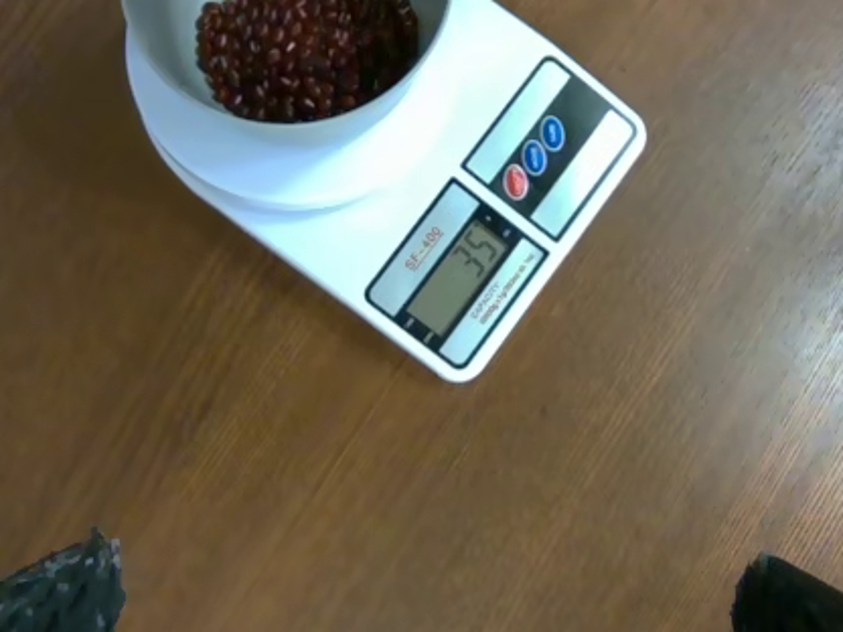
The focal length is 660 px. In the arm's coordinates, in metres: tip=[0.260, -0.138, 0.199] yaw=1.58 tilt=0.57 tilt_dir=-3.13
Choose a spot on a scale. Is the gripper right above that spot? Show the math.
Scale: pixel (426, 213)
Going straight down, the gripper lands at: (435, 479)
Gap right in the picture ≈ -0.005 m
Gap up in the picture ≈ 0.118 m
Picture right, in the arm's axes = (cos(yaw), sin(yaw)) = (cos(1.58), sin(1.58)) = (-0.009, 1.000)
Picture up, in the arm's axes = (-sin(yaw), cos(yaw)) = (-1.000, -0.009)
Move = gap right · picture right + gap up · picture up = -0.005 · (-0.009, 1.000) + 0.118 · (-1.000, -0.009) = (-0.118, -0.006) m
New position = tip + move = (0.260, -0.138) + (-0.118, -0.006) = (0.142, -0.144) m
Distance to move = √((-0.118)² + (-0.006)²) = 0.118 m
Lined up (within 0.02 m)? 0.118 ≥ 0.02, so no
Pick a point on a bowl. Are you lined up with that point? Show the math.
Bowl: pixel (169, 29)
Going straight down, the gripper lands at: (435, 479)
Gap right in the picture ≈ -0.107 m
Gap up in the picture ≈ 0.178 m
Picture right, in the arm's axes = (cos(yaw), sin(yaw)) = (cos(1.58), sin(1.58)) = (-0.009, 1.000)
Picture up, in the arm's axes = (-sin(yaw), cos(yaw)) = (-1.000, -0.009)
Move = gap right · picture right + gap up · picture up = -0.107 · (-0.009, 1.000) + 0.178 · (-1.000, -0.009) = (-0.177, -0.109) m
New position = tip + move = (0.260, -0.138) + (-0.177, -0.109) = (0.083, -0.247) m
Distance to move = √((-0.177)² + (-0.109)²) = 0.208 m
Lined up (within 0.02 m)? 0.208 ≥ 0.02, so no
